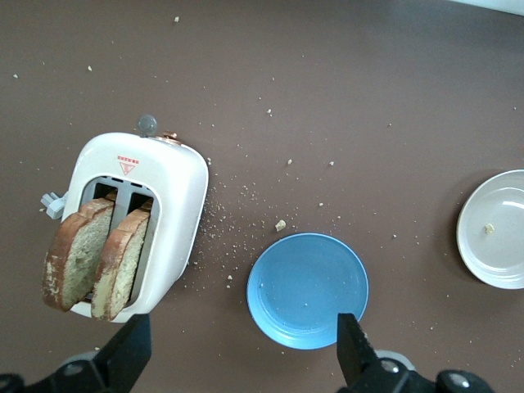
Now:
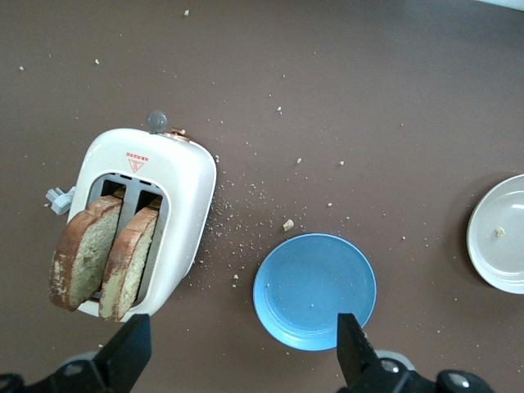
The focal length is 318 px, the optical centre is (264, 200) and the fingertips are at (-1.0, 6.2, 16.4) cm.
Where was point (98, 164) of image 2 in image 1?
[90, 167]
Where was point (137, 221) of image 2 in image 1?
[128, 222]
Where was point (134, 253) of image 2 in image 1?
[125, 253]
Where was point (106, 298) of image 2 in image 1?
[97, 297]
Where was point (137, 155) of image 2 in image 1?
[127, 159]
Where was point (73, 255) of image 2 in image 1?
[65, 255]
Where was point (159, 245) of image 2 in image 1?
[151, 246]
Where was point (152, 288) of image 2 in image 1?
[145, 288]
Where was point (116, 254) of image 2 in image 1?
[107, 254]
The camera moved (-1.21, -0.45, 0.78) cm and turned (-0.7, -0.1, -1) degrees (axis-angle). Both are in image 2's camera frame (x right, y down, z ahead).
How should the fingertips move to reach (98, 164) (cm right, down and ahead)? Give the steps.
Match in image 1: (90, 167)
Lens distortion: small
Without the rotation = (90, 167) rotated by (0.7, 0.1, 1) degrees = (91, 160)
Parallax in x = 91 - 98 = -7 px, too small to triangulate
Depth by eye: about 33.9 cm
Right of the camera: about -17.9 cm
Down from the camera: about -3.9 cm
From the fingertips = (right, down, depth) - fingertips = (-17.9, -3.9, 33.9) - (-1.0, 6.2, 16.4) = (-16.9, -10.1, 17.5) cm
Between the fingers? no
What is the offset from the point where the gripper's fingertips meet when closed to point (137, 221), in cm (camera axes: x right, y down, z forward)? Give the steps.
Match in image 1: (128, 222)
Lens distortion: small
Without the rotation = (128, 222) rotated by (0.7, 0.1, 1) degrees = (128, 216)
Parallax in x = 128 - 137 = -9 px, too small to triangulate
Depth by eye: about 31.4 cm
Right of the camera: about -12.7 cm
Down from the camera: about 2.1 cm
From the fingertips = (right, down, depth) - fingertips = (-12.7, 2.1, 31.4) - (-1.0, 6.2, 16.4) = (-11.7, -4.1, 15.0) cm
Between the fingers? no
